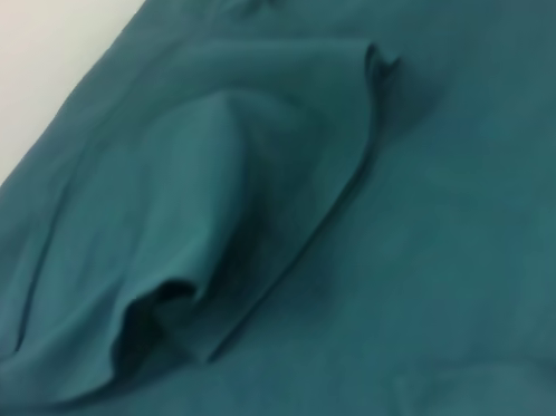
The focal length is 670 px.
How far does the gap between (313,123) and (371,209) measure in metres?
0.049

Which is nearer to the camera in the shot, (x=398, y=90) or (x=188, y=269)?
(x=188, y=269)

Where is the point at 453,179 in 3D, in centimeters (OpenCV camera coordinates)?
(6.8, -1.1, 26.1)

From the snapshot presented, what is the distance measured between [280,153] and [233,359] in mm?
88

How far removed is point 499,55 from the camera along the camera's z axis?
11.05 inches

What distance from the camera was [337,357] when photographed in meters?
0.244

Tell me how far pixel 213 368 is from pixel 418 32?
0.167 metres

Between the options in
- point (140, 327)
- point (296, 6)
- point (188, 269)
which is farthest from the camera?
point (296, 6)

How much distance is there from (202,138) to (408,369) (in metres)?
0.123

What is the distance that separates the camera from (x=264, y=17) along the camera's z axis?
0.325 meters

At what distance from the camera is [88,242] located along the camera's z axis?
0.950 feet

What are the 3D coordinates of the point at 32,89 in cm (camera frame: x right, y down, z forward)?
(-12.5, -6.1, 35.1)

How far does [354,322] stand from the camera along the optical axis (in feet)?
0.812

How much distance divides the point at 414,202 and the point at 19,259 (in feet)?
0.558

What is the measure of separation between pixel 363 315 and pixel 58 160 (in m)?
0.159

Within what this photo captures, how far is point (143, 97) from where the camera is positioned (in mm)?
320

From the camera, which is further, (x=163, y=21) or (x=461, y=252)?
(x=163, y=21)

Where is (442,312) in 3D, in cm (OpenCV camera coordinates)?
(5.8, 3.7, 24.0)

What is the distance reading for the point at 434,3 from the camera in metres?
0.302

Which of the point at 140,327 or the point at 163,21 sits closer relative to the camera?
the point at 140,327

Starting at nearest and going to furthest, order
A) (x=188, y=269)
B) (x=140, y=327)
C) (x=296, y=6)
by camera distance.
(x=188, y=269)
(x=140, y=327)
(x=296, y=6)

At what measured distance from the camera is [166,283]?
0.840ft

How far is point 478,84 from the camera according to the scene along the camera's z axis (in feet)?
0.910
